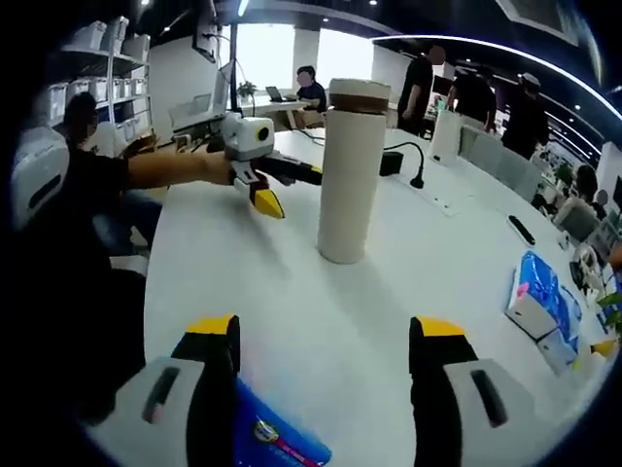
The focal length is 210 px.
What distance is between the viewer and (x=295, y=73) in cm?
355.8

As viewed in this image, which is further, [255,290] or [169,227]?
[169,227]

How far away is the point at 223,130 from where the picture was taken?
0.933ft

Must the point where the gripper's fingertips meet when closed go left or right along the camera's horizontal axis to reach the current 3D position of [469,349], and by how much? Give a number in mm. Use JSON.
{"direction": "right", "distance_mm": 53}

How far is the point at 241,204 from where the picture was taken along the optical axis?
374mm

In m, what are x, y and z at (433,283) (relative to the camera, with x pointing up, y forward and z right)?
(-0.083, 0.253, 0.158)

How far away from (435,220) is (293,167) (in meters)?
0.299

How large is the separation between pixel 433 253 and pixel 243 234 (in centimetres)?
31.1

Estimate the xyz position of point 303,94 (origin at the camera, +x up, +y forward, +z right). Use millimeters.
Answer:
(1712, 2297, -253)

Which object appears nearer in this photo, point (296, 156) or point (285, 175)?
point (285, 175)

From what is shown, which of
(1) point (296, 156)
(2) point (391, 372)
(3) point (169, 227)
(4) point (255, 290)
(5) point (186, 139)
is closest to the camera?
(2) point (391, 372)

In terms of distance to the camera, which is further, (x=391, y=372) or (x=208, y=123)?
(x=208, y=123)

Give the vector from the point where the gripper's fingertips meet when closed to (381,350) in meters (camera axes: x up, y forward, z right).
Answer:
(-0.080, 0.057, 0.052)

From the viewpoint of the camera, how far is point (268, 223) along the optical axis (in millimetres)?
337

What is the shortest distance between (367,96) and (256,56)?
4600 millimetres

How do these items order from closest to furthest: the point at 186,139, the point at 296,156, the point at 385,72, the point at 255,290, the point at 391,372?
the point at 391,372
the point at 255,290
the point at 296,156
the point at 186,139
the point at 385,72

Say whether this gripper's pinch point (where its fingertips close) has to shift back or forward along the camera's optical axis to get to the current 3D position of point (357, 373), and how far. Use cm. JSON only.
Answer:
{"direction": "forward", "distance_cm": 3.8}

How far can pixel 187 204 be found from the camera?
0.365m

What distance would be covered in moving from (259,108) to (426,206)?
208.9 cm

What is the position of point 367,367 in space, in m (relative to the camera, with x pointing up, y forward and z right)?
(-0.146, 0.170, 0.046)

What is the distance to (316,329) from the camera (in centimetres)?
20.3

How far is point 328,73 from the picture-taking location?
383.2 cm

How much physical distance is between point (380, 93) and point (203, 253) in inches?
11.98

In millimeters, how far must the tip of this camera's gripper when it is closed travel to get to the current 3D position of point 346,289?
122

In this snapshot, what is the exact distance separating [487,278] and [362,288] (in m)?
0.230

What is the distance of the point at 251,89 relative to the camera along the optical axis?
2.499m

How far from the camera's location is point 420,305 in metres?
0.226
